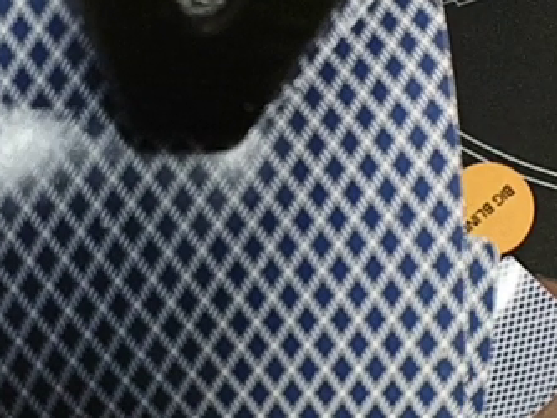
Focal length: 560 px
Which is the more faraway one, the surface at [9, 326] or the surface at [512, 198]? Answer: the surface at [512, 198]
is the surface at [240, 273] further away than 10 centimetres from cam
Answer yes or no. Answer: no
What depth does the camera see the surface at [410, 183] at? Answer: 6.3 centimetres
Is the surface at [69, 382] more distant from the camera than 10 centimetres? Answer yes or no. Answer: no
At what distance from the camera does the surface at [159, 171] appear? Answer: 6.0 centimetres
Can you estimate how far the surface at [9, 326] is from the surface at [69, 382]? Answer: 1.0 centimetres
